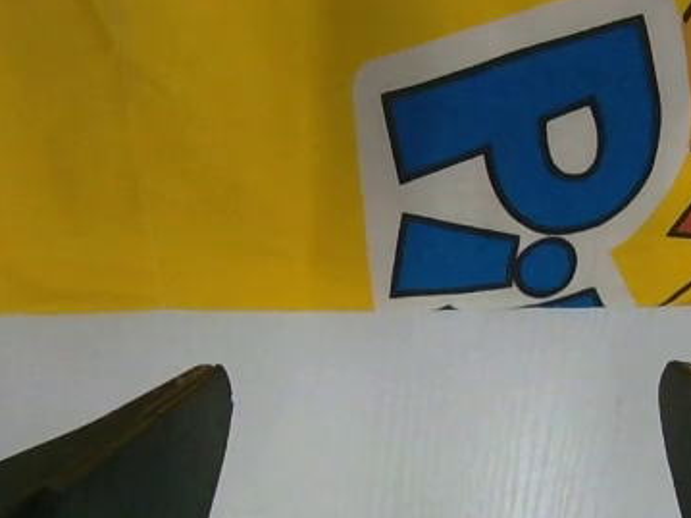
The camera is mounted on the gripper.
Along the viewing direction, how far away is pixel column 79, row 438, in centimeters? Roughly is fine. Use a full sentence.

Pixel column 79, row 438 sits 11 centimeters from the camera.

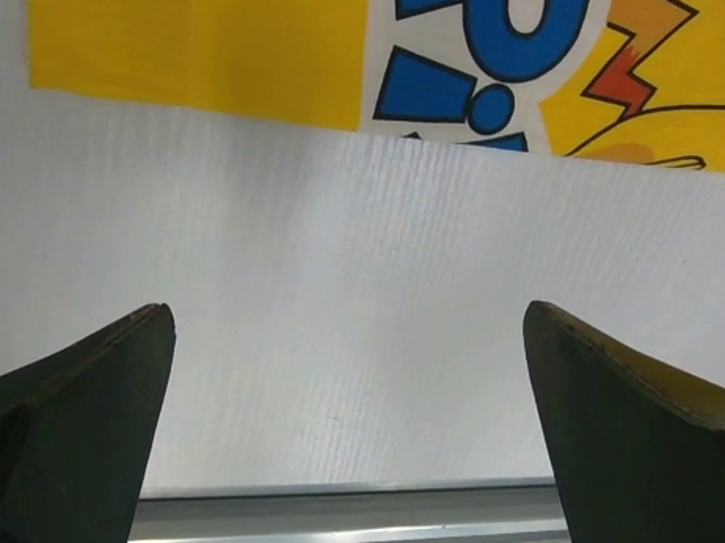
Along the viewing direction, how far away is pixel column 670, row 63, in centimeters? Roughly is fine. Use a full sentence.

Pixel column 670, row 63 sits 22 centimeters from the camera.

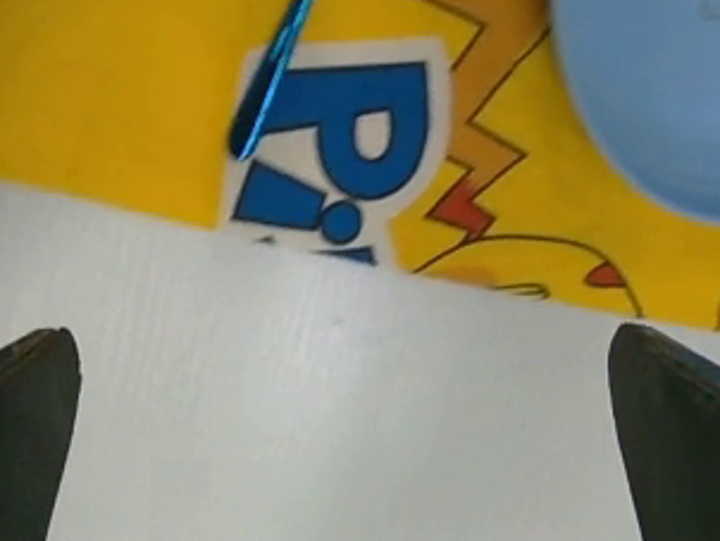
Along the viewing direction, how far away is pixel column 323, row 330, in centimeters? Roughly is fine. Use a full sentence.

Pixel column 323, row 330 sits 36 centimeters from the camera.

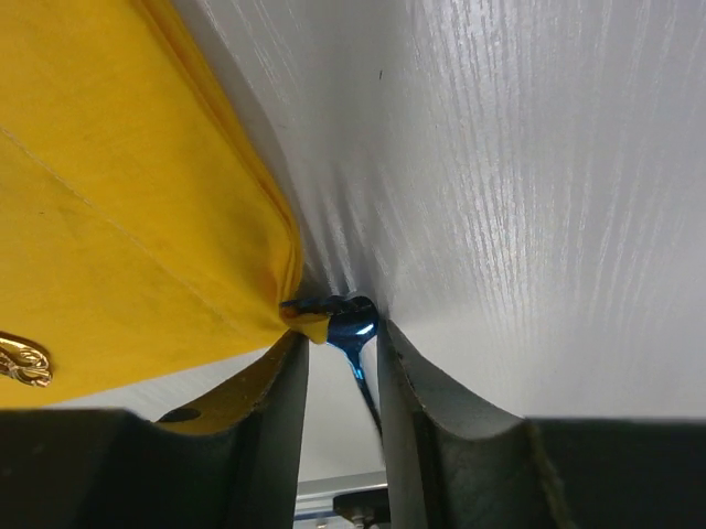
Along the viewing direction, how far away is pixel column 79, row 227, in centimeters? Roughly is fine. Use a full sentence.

Pixel column 79, row 227 sits 11 centimeters from the camera.

